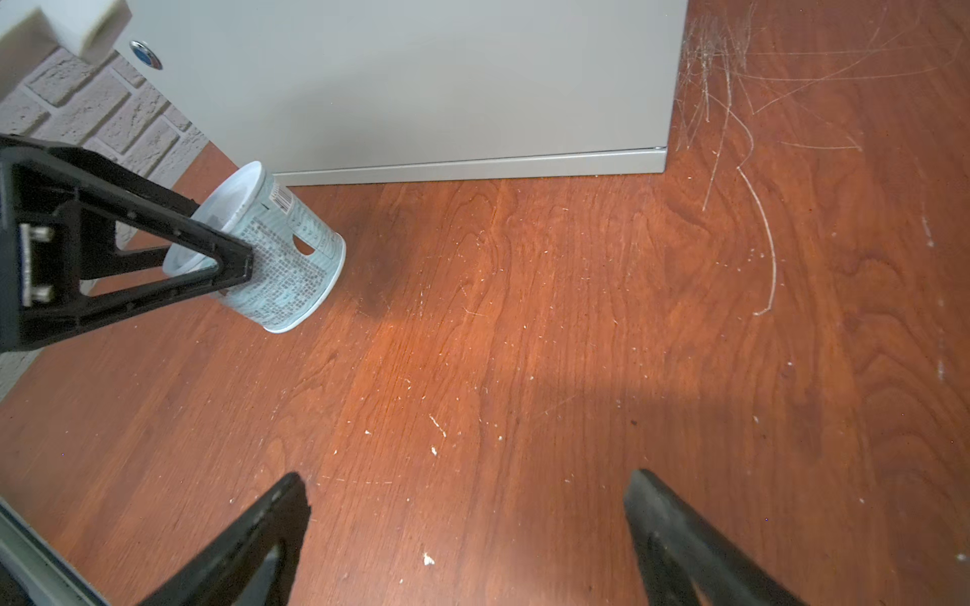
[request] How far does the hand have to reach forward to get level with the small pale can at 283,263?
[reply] 11.2 cm
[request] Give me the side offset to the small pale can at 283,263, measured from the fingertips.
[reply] left by 9.6 cm
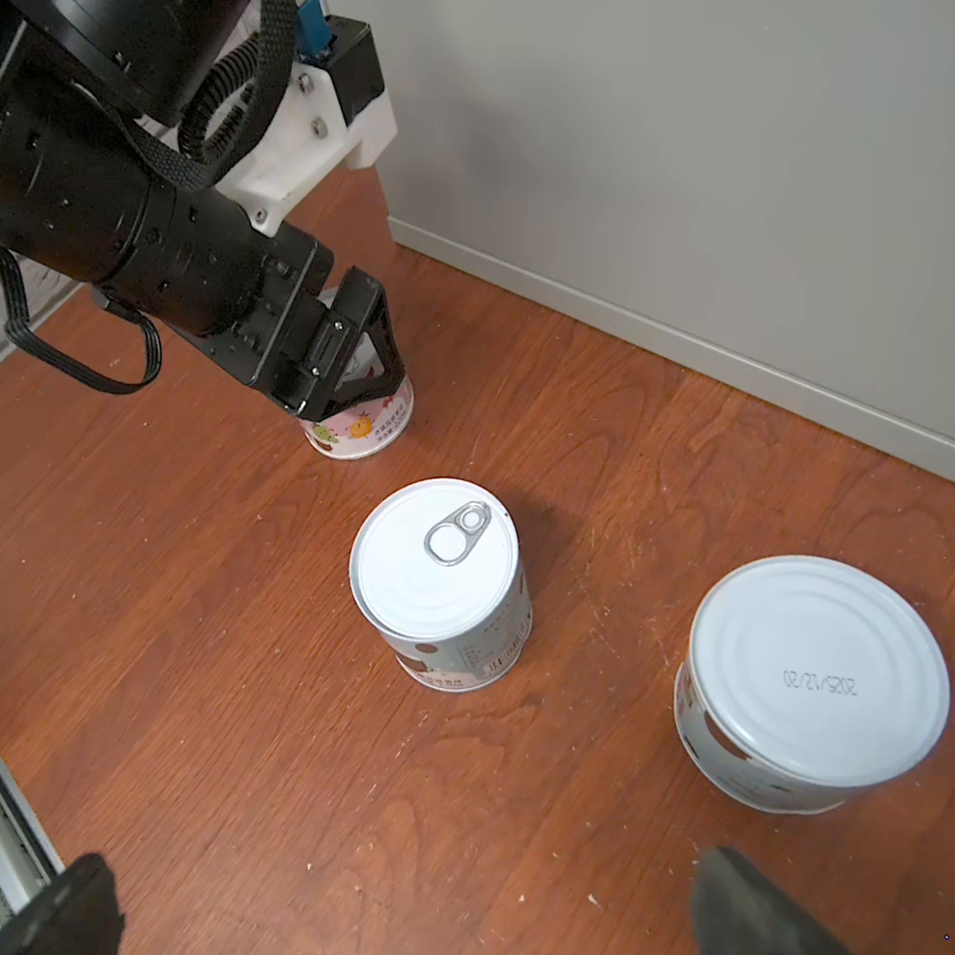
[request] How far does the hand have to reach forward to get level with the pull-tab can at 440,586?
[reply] 16.2 cm
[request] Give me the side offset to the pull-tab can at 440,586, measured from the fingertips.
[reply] right by 1.9 cm
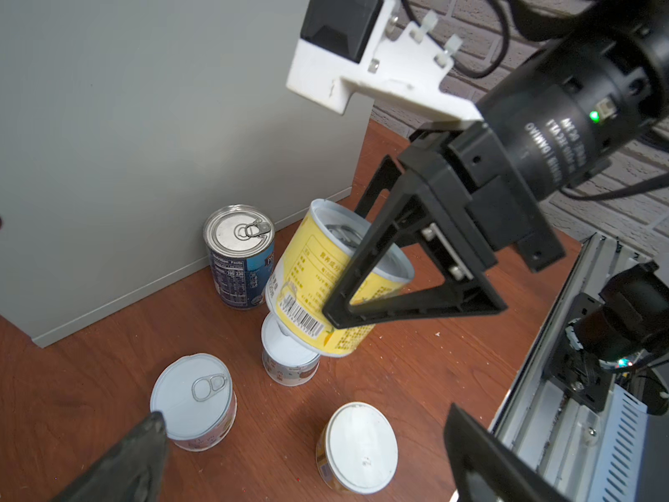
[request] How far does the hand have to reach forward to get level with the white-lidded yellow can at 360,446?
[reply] 9.5 cm
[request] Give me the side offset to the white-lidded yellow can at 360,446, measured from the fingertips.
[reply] right by 5.0 cm
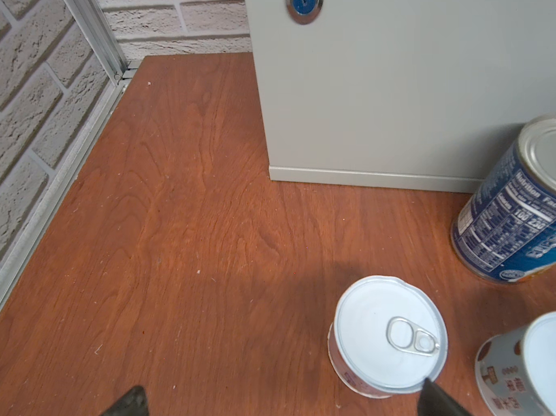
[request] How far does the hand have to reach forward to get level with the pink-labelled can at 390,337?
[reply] 7.8 cm
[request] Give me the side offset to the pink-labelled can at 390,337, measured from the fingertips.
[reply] right by 7.5 cm
